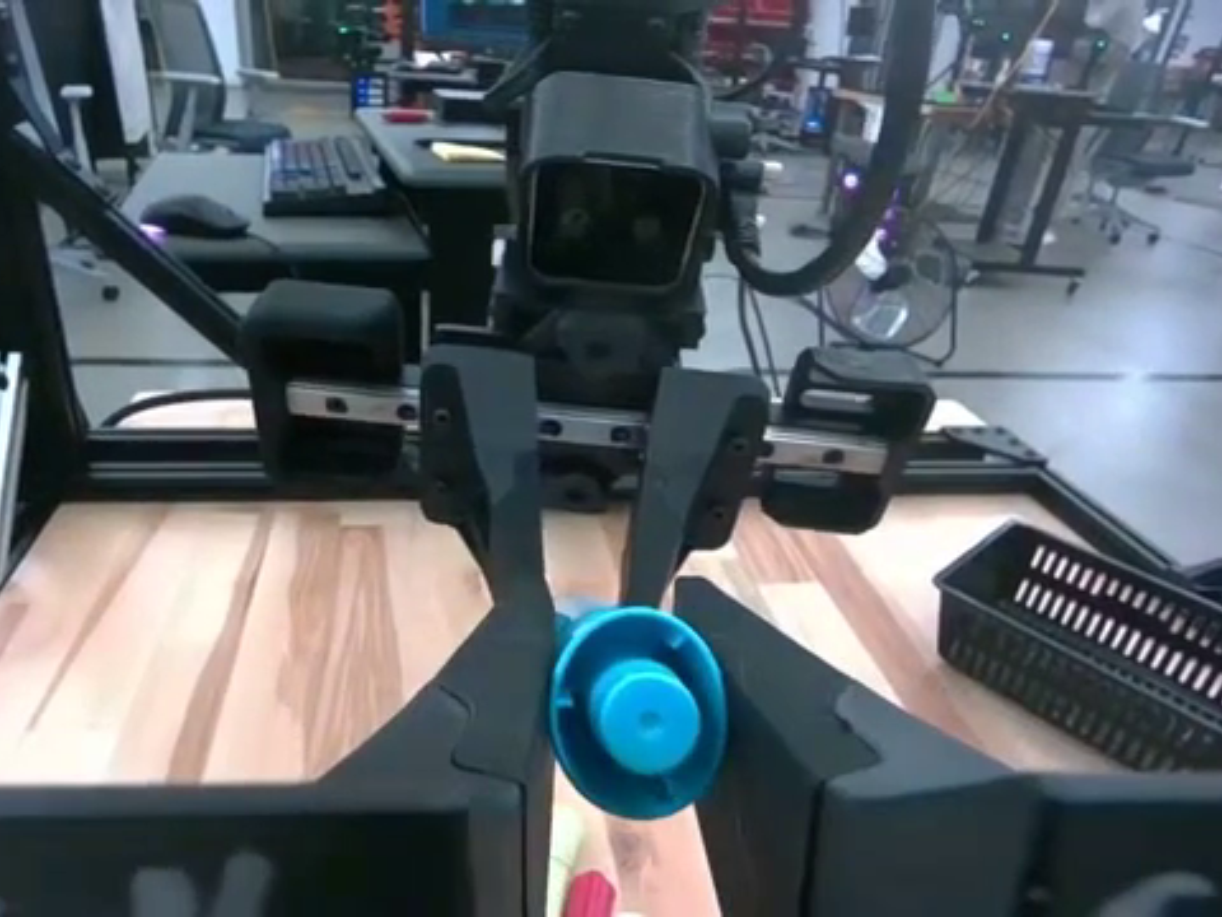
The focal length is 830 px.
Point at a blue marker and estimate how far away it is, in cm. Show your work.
Location: (640, 699)
Endpoints: (639, 607), (639, 818)
Size in the image = 818 − 607 = 211 px
True size ≈ 2.0 cm
Depth = focal length × true size / size in the image = 830 × 2.0 / 211 = 7.9 cm
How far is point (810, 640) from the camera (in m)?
0.482
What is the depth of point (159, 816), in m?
0.035
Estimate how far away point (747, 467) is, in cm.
21.8
